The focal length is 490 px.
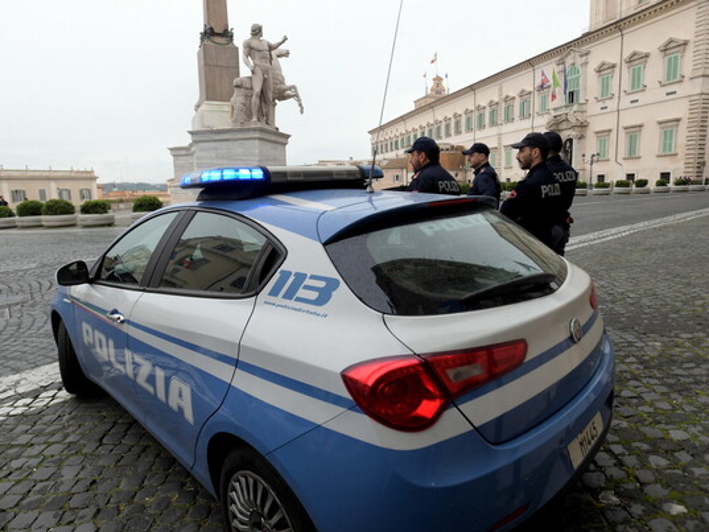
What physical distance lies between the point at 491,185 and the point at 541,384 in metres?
3.89

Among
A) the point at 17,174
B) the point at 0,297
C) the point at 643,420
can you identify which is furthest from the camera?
the point at 17,174

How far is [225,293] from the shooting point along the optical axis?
196 centimetres

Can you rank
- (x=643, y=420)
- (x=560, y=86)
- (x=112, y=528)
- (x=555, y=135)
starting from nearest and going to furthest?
(x=112, y=528), (x=643, y=420), (x=555, y=135), (x=560, y=86)

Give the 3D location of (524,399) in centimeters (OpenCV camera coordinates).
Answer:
(54, 42, 155)

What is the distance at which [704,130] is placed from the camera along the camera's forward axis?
35130 millimetres

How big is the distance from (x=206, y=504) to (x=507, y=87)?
2336 inches

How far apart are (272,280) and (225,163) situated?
17.3 meters

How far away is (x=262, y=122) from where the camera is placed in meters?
18.3

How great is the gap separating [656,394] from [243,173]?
9.56 feet

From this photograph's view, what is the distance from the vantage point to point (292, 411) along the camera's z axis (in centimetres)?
150

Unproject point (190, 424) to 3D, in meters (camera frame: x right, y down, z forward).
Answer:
(-0.65, 0.63, 1.95)

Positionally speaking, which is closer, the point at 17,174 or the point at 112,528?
the point at 112,528

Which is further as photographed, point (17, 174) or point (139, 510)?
point (17, 174)

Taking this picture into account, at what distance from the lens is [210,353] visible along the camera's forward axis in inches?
71.8

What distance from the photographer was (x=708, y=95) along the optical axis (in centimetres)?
3503

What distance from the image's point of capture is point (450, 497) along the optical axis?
1.35 meters

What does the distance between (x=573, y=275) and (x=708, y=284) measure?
5124 millimetres

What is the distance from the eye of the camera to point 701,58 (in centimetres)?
3481

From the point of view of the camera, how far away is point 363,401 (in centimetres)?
137

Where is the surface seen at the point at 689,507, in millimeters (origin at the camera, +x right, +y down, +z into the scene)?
(1420, 1024, 2088)

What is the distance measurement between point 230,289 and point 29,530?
4.72 feet

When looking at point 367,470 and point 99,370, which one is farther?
point 99,370
